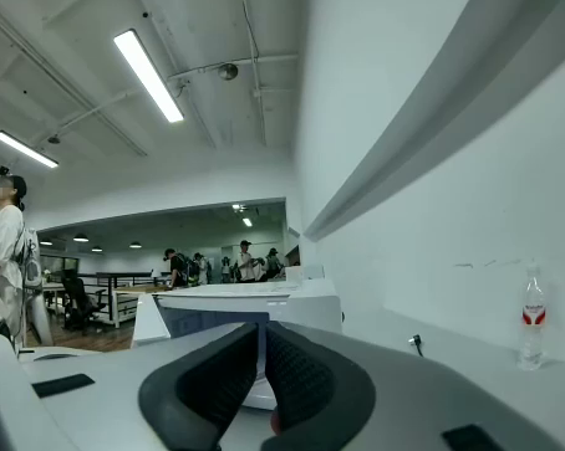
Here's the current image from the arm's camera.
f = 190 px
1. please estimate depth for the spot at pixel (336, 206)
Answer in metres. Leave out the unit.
1.5
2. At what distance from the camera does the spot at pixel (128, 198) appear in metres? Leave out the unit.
2.9
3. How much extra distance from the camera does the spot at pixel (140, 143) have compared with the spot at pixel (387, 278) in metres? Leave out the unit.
1.8
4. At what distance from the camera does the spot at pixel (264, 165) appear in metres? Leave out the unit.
3.1
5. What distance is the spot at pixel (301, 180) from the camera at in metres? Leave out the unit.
2.4
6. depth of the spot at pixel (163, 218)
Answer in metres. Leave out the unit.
4.3
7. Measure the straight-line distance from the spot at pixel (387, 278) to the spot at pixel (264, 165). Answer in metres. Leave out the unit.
2.6
